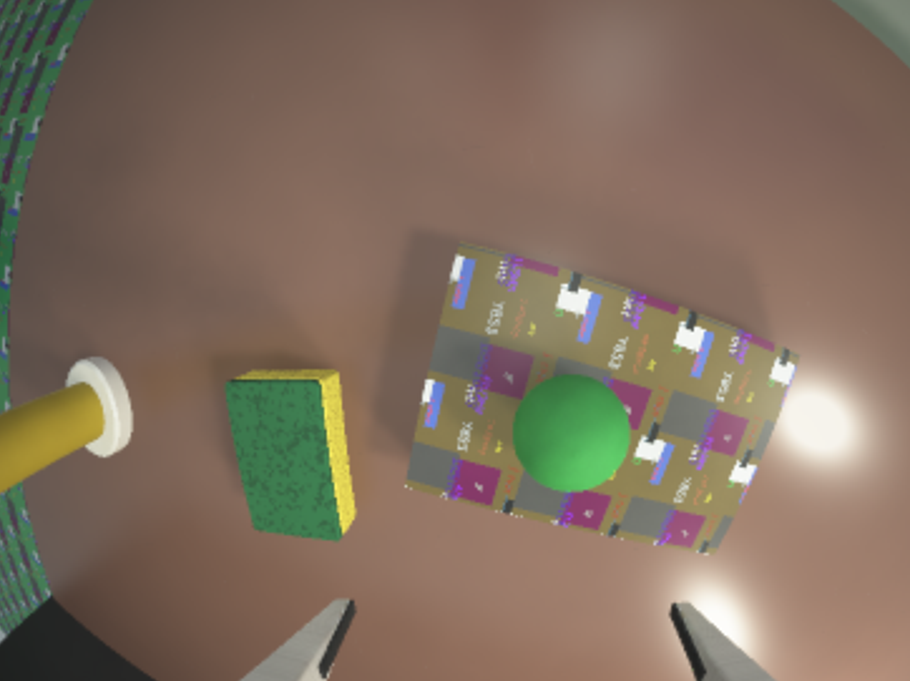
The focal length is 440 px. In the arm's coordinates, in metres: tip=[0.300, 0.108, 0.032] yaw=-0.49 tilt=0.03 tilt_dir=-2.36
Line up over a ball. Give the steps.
Ball: pixel (571, 433)
Spot straight below the gripper: (516, 449)
Offset right in the picture ≈ 0.023 m
Offset up in the picture ≈ 0.014 m
Picture right, in the arm's axes = (cos(yaw), sin(yaw)) = (cos(-0.49), sin(-0.49)) = (0.882, -0.471)
Picture up, in the arm's axes = (-sin(yaw), cos(yaw)) = (0.471, 0.882)
Move = offset right × picture right + offset up × picture up = 0.023 × (0.882, -0.471) + 0.014 × (0.471, 0.882) = (0.027, 0.002) m
Goal = tip + move = (0.300, 0.108) + (0.027, 0.002) = (0.327, 0.110) m
Distance to move = √(0.027² + 0.002²) = 0.027 m
Lined up before moving (within 0.02 m)? 0.027 ≥ 0.02, so no
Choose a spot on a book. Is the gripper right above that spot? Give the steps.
Book: pixel (617, 337)
Spot straight below the gripper: (516, 449)
Offset right in the picture ≈ 0.052 m
Offset up in the picture ≈ 0.048 m
Picture right, in the arm's axes = (cos(yaw), sin(yaw)) = (cos(-0.49), sin(-0.49)) = (0.882, -0.471)
Picture up, in the arm's axes = (-sin(yaw), cos(yaw)) = (0.471, 0.882)
Move = offset right × picture right + offset up × picture up = 0.052 × (0.882, -0.471) + 0.048 × (0.471, 0.882) = (0.068, 0.018) m
Goal = tip + move = (0.300, 0.108) + (0.068, 0.018) = (0.368, 0.126) m
Distance to move = √(0.068² + 0.018²) = 0.070 m
Lined up (within 0.02 m)? 0.070 ≥ 0.02, so no
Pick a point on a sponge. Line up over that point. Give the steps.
Sponge: pixel (292, 451)
Spot straight below the gripper: (516, 449)
Offset right in the picture ≈ -0.136 m
Offset up in the picture ≈ -0.019 m
Picture right, in the arm's axes = (cos(yaw), sin(yaw)) = (cos(-0.49), sin(-0.49)) = (0.882, -0.471)
Picture up, in the arm's axes = (-sin(yaw), cos(yaw)) = (0.471, 0.882)
Move = offset right × picture right + offset up × picture up = -0.136 × (0.882, -0.471) + (-0.019) × (0.471, 0.882) = (-0.129, 0.047) m
Goal = tip + move = (0.300, 0.108) + (-0.129, 0.047) = (0.171, 0.155) m
Distance to move = √((-0.129)² + 0.047²) = 0.137 m
Lined up before moving (within 0.02 m)? 0.137 ≥ 0.02, so no
